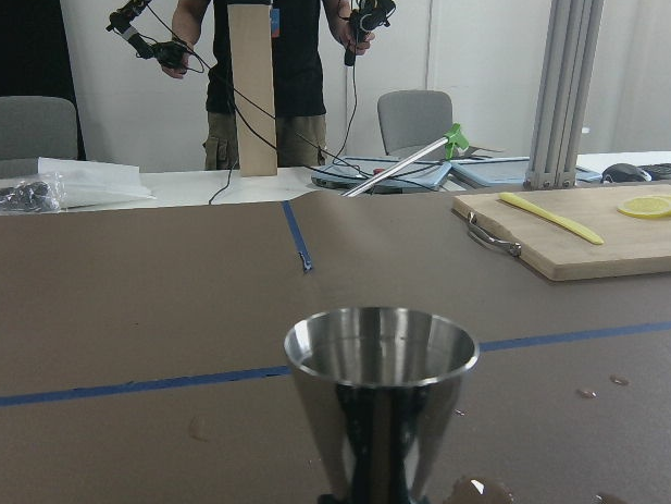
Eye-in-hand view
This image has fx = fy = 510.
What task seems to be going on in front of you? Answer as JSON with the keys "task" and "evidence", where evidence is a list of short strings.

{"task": "possibly preparing a drink", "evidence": ["shiny jigger-like cup in front of the camera", "yellow slice that looks like lemon on a wooden board", "drops of liquid on the table"]}

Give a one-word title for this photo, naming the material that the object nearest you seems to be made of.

Metal

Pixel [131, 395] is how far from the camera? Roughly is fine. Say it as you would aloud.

Three hundred eleven millimetres.

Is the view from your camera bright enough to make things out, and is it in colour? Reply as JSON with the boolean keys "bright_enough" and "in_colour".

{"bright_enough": true, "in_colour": true}

